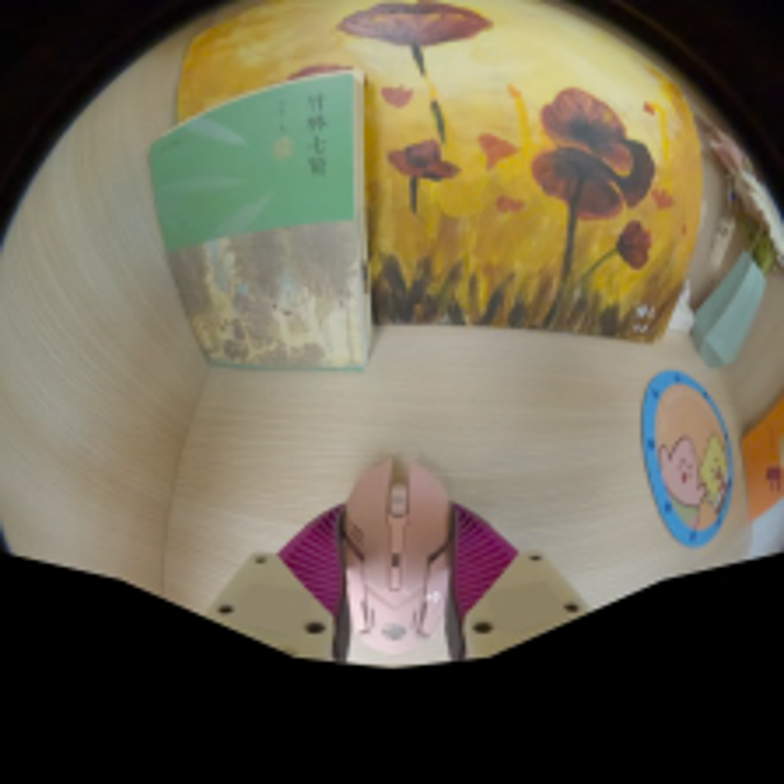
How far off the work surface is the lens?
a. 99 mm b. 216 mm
b.
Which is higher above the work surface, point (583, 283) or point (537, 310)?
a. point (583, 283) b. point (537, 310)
a.
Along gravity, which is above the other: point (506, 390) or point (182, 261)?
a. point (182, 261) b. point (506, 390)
a.
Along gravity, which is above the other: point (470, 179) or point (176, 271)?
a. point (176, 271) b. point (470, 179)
b.
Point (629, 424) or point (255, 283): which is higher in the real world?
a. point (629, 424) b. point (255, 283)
b.
